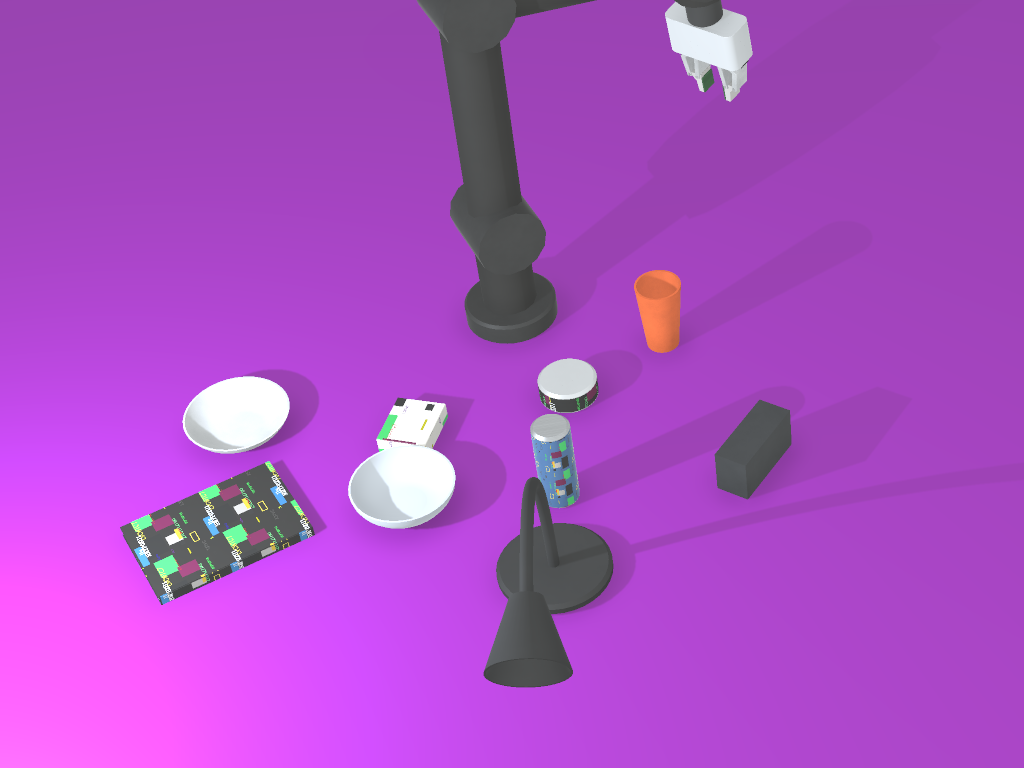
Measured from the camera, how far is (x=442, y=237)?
3347mm

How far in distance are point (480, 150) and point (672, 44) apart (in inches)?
13.13

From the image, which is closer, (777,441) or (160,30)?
(777,441)

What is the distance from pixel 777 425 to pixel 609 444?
24.6cm

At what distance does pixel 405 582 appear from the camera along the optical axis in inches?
110.63

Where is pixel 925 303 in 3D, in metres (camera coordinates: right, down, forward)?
(0.602, -0.117, 3.089)

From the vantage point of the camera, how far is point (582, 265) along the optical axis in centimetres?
325.2

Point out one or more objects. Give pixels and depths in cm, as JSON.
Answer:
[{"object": "can", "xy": [555, 459], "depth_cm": 280.8}, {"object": "block", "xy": [753, 449], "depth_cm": 282.1}]

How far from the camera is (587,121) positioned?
3529 mm

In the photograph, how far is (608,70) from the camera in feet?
11.912

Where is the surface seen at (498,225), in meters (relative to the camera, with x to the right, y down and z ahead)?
(-0.019, -0.224, 2.997)

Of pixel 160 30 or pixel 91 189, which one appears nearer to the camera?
pixel 91 189

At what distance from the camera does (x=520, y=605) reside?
2.377 metres

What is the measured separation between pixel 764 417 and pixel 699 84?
533mm

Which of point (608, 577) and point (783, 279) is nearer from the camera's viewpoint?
point (608, 577)

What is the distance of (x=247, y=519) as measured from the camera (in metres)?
2.912

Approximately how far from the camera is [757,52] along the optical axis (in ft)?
11.860

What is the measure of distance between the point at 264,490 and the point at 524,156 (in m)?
0.827
